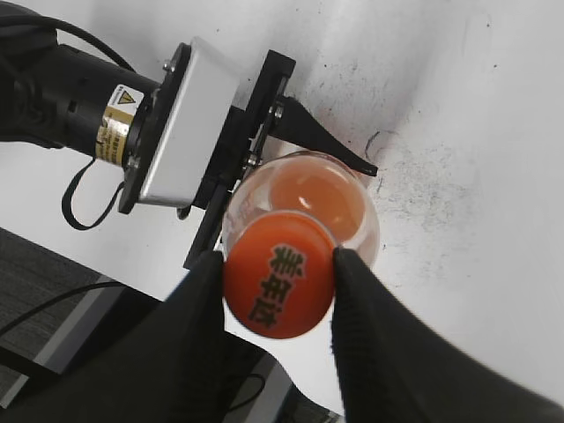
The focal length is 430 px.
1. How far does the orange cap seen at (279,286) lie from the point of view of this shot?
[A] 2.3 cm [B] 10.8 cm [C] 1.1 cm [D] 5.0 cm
[B]
